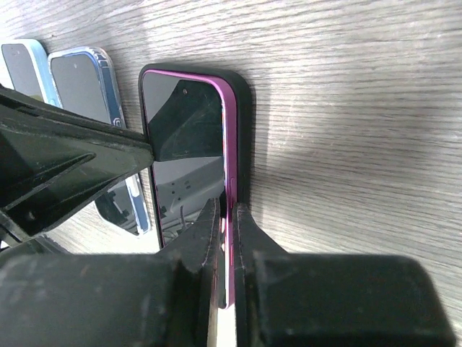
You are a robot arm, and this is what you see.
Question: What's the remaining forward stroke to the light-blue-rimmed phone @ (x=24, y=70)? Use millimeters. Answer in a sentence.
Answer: Only counting the approach direction, the light-blue-rimmed phone @ (x=24, y=70) is forward of the fingertip plane by 146mm.

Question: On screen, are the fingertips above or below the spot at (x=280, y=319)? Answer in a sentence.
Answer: The fingertips appear above the spot at (x=280, y=319) in the picture.

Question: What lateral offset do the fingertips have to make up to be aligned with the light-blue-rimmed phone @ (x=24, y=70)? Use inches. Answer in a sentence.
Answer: To line the gripper up with the light-blue-rimmed phone @ (x=24, y=70), it needs to move 7.2in to the left.

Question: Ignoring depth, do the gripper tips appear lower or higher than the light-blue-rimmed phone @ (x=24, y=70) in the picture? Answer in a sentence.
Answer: In the picture, the gripper tips appear lower than the light-blue-rimmed phone @ (x=24, y=70).

